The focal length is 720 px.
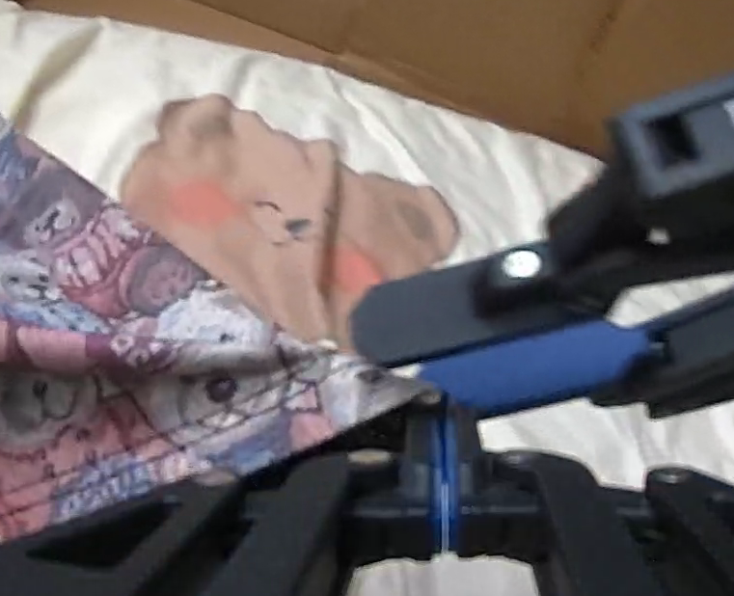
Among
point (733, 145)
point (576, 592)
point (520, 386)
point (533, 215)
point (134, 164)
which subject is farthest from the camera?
point (533, 215)

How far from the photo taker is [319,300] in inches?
13.75

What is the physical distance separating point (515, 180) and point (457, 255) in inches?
4.73

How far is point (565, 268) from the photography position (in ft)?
0.409

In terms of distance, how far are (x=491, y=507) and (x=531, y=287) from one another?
5.0 cm

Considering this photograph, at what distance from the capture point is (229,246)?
360 millimetres

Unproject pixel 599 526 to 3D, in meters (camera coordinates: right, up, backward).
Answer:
(0.027, -0.027, -0.077)

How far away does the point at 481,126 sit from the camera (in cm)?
55.7

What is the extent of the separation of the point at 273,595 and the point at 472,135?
0.509m

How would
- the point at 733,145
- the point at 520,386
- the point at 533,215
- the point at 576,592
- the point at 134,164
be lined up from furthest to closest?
the point at 533,215
the point at 134,164
the point at 520,386
the point at 733,145
the point at 576,592

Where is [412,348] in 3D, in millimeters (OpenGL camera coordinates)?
(9, -10, -144)

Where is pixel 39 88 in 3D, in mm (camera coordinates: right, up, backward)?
(-207, 126, -391)

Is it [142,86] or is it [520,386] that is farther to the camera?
[142,86]

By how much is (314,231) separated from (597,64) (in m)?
0.332

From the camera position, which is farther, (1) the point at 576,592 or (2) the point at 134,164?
(2) the point at 134,164

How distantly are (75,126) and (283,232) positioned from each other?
0.473ft

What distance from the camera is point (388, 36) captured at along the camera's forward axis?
59.9 centimetres

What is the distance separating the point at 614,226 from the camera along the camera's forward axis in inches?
4.49

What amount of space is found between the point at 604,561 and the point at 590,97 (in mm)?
581

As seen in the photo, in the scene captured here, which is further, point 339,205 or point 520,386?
point 339,205

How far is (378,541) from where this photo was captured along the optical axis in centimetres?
9.6

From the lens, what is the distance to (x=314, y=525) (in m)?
0.081

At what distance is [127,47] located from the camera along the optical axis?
1.520 feet
